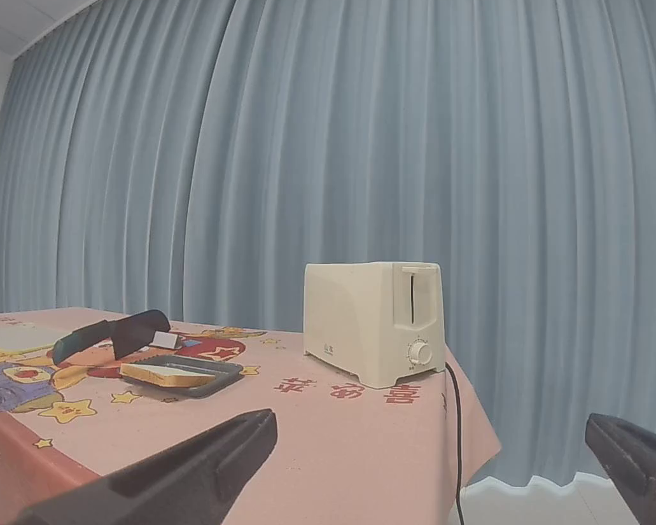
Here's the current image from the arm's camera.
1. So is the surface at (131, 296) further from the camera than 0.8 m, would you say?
yes
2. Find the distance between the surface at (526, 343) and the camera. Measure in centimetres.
103.3 cm or so.
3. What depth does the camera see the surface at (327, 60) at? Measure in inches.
51.9 in.
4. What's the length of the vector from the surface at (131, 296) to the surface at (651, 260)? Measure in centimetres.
Estimated: 236.2 cm.
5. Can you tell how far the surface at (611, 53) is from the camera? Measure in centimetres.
89.5 cm from the camera.
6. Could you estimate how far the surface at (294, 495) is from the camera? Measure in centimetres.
Depth: 21.0 cm.
